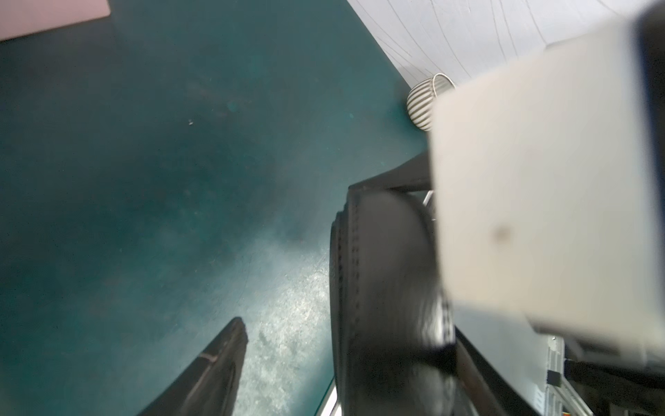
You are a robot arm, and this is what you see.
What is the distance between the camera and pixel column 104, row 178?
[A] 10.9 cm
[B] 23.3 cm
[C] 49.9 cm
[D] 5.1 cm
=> B
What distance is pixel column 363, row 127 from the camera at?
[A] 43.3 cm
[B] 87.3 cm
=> A
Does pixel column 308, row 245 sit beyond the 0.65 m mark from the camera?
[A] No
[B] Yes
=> A
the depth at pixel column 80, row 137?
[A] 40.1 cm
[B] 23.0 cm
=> B
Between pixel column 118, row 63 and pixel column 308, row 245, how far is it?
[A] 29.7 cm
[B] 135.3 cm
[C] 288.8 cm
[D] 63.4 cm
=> A
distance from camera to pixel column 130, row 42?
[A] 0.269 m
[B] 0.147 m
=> A
